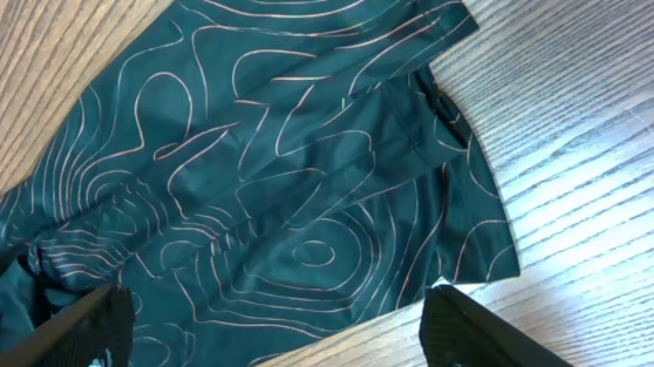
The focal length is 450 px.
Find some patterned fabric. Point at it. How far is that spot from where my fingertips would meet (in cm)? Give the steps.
Where the fingertips would meet: at (275, 307), depth ≈ 9.5 cm
Patterned fabric: at (260, 182), depth ≈ 28.9 cm
Ahead = object depth − fingertip depth = 28.9 − 9.5 = 19.4 cm
Right of the fingertips ≈ -1.0 cm
Down from the fingertips ≈ -1.0 cm
Distance = √(ahead² + right² + down²) = √(19.4² + (-1.0)² + (-1.0)²) = 19.5 cm
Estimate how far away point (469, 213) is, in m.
0.26
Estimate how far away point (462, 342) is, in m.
0.08
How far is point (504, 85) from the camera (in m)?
0.23
